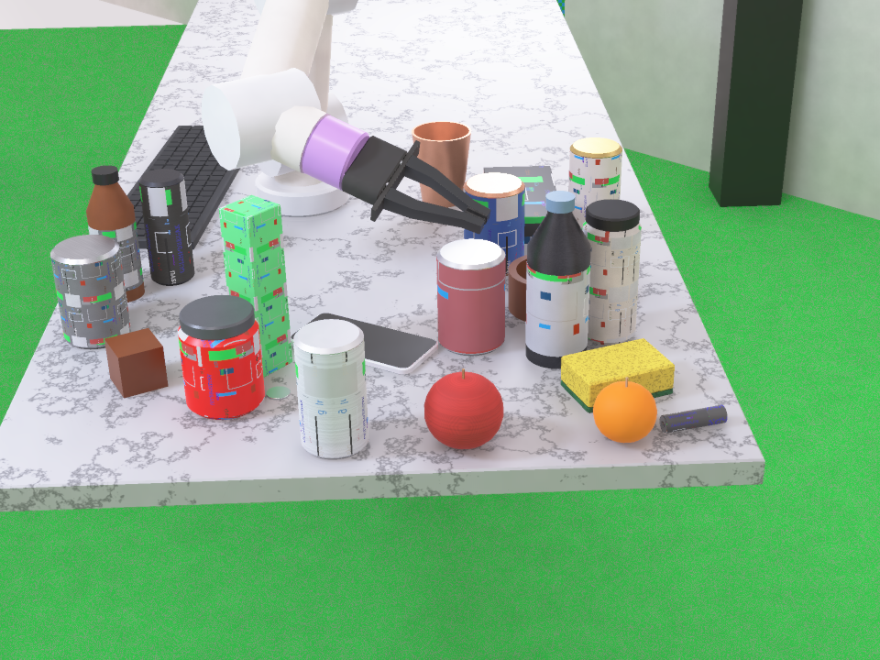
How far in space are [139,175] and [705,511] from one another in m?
1.285

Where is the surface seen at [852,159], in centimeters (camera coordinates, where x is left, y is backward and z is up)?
(-116.4, -383.4, 48.3)

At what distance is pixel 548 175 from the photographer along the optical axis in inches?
72.64

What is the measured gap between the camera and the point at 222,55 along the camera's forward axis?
250.2cm

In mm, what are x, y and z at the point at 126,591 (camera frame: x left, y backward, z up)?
(563, -2435, -470)

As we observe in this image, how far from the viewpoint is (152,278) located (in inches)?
64.96

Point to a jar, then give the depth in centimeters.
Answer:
(612, 269), 144.7 centimeters

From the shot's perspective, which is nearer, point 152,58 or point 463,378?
point 463,378

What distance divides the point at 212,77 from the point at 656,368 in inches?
50.25

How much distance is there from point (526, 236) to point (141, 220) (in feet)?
1.659

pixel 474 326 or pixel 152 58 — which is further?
pixel 152 58

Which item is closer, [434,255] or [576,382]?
[576,382]

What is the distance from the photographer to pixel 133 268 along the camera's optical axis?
5.239 feet

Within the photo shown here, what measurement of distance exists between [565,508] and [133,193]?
1.151 meters

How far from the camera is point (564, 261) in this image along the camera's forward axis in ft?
4.568

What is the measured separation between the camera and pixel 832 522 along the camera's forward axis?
2.585m

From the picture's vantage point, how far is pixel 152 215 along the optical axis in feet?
5.254

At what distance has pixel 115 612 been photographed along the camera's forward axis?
93.87 inches
